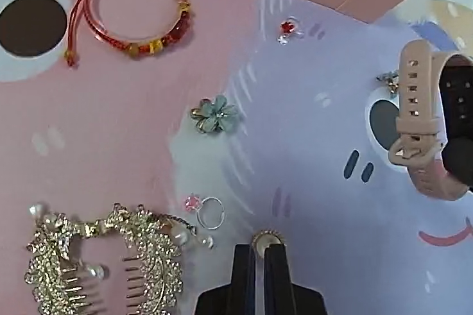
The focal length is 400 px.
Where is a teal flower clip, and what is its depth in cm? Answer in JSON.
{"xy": [215, 117], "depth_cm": 21.3}
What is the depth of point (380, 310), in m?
0.238
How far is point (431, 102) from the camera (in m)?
0.142
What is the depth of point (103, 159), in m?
0.186
